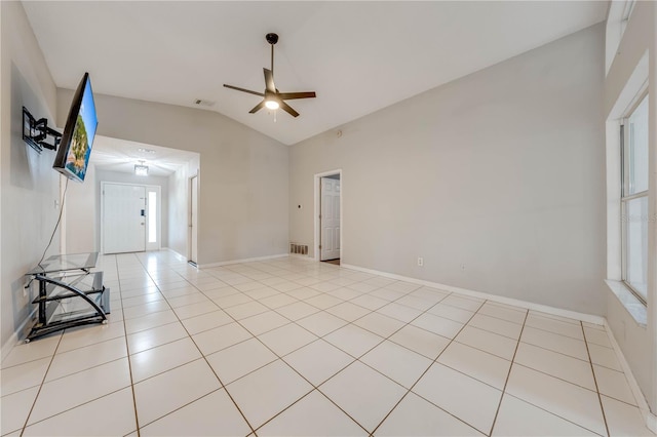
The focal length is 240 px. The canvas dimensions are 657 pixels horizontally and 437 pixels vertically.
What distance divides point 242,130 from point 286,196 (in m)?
1.93

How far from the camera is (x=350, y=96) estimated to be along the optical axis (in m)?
4.08

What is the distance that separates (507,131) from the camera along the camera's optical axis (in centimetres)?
293

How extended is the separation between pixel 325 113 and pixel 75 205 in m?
6.20

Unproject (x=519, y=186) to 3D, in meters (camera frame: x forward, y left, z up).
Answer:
(2.85, -2.31, 0.39)

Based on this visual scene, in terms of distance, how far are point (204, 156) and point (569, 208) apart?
232 inches

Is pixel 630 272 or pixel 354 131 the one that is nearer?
pixel 630 272

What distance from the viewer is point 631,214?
2.14 metres

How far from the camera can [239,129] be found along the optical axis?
546 cm

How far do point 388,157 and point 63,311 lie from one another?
15.9 ft

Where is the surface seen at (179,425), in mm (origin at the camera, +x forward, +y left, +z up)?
(1238, 784, -1086)

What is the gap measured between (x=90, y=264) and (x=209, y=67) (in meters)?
2.99

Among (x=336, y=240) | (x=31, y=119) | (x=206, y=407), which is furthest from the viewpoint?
(x=336, y=240)

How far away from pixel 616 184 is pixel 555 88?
1195 millimetres

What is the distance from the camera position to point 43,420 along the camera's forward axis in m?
1.26

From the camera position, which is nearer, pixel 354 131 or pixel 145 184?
pixel 354 131

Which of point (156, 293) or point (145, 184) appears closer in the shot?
point (156, 293)

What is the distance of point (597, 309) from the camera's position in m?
2.40

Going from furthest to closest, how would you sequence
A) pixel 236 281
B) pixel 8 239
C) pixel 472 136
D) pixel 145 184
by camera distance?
pixel 145 184 → pixel 236 281 → pixel 472 136 → pixel 8 239

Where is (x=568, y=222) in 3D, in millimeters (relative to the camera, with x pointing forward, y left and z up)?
(2555, -2597, -39)

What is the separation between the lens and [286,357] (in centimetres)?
183

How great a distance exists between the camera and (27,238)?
229cm

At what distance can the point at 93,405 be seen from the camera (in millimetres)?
1360
